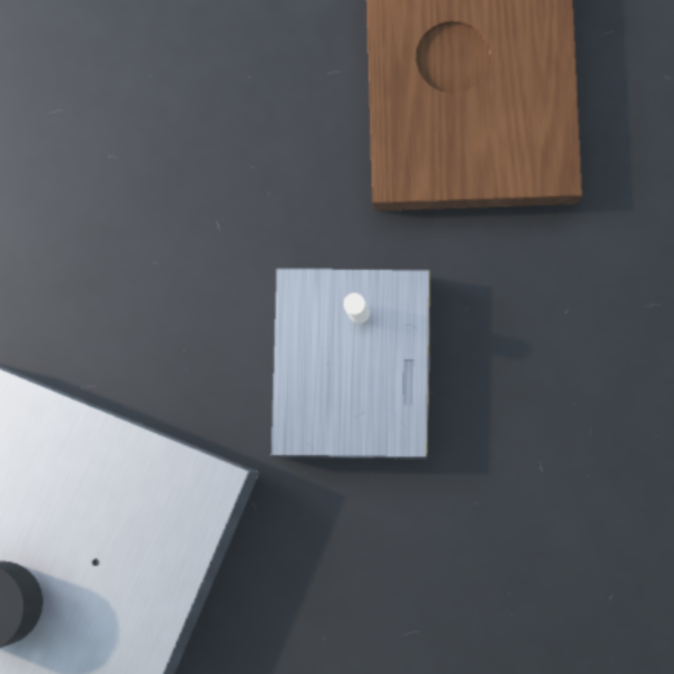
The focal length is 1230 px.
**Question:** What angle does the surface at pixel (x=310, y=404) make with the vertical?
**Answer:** 90 degrees

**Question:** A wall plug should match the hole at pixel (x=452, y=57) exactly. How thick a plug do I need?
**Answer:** 4.2 centimetres

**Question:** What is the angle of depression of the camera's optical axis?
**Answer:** 81 degrees

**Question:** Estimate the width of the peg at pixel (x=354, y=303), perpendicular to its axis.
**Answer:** 1.1 centimetres

